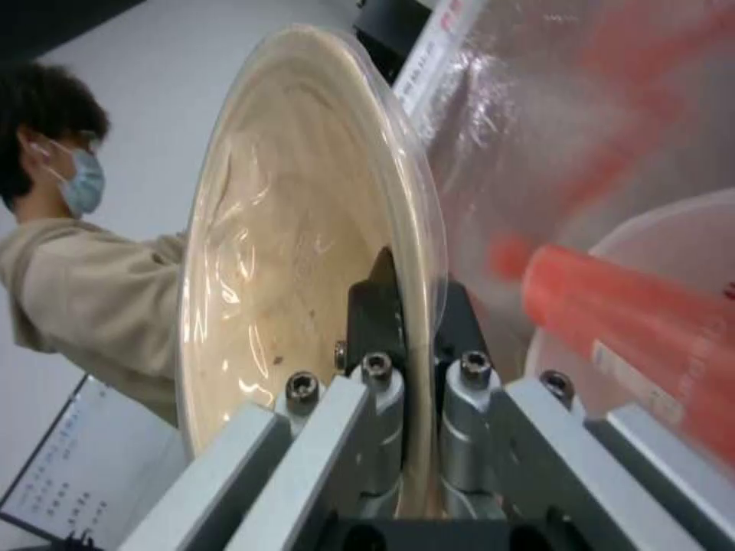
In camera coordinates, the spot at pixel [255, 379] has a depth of 7.7 in.
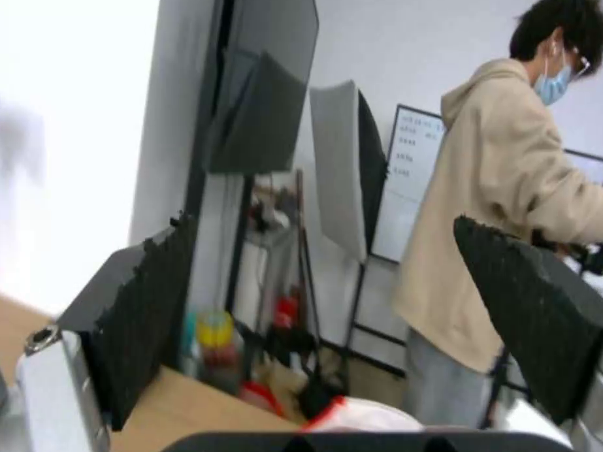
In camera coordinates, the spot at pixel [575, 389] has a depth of 2.9 in.
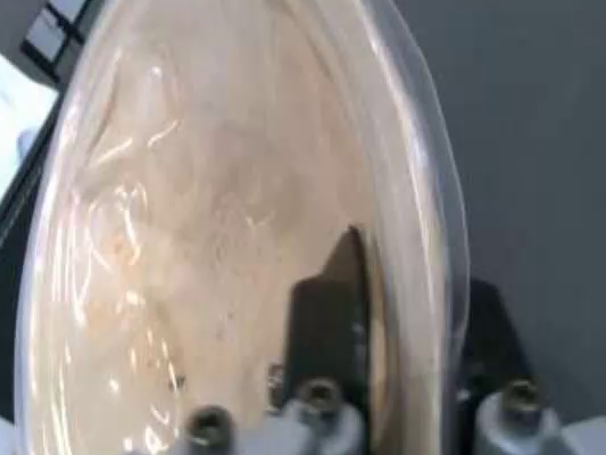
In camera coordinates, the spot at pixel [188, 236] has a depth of 7.6 in.
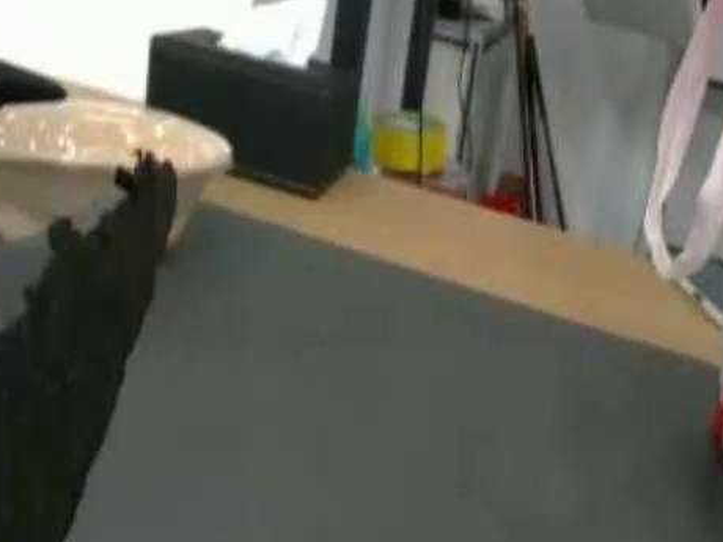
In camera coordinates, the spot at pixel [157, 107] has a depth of 31.2 in.
